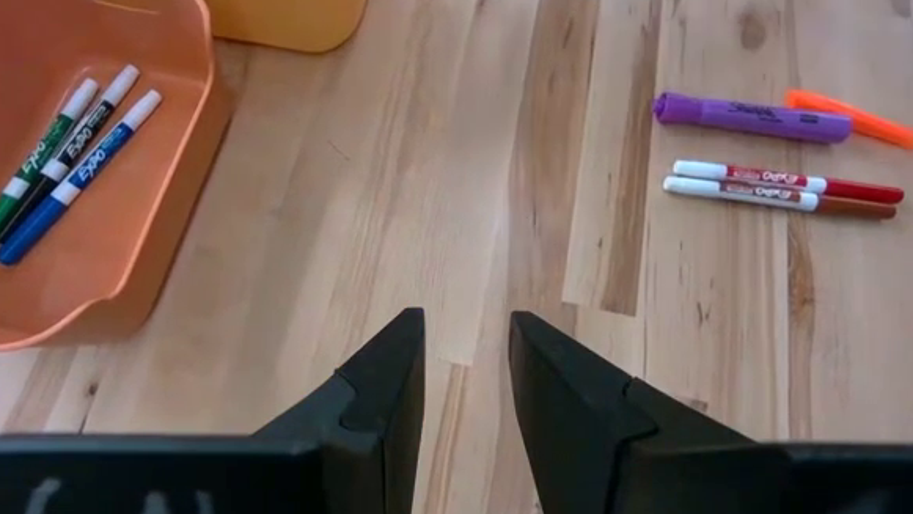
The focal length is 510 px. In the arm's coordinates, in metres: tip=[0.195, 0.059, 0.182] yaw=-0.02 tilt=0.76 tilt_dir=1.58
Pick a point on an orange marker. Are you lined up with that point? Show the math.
Orange marker: at (860, 118)
Where the gripper would land if lowered straight down: (457, 416)
Offset right in the picture ≈ 0.266 m
Offset up in the picture ≈ 0.182 m
Picture right, in the arm's axes = (cos(yaw), sin(yaw)) = (cos(-0.02), sin(-0.02)) = (1.000, -0.020)
Picture up, in the arm's axes = (-sin(yaw), cos(yaw)) = (0.020, 1.000)
Move = offset right × picture right + offset up × picture up = 0.266 × (1.000, -0.020) + 0.182 × (0.020, 1.000) = (0.270, 0.177) m
Target = tip + move = (0.195, 0.059) + (0.270, 0.177) = (0.465, 0.236) m
Length of the move = √(0.270² + 0.177²) = 0.323 m
Lined up (within 0.02 m)? 0.323 ≥ 0.02, so no
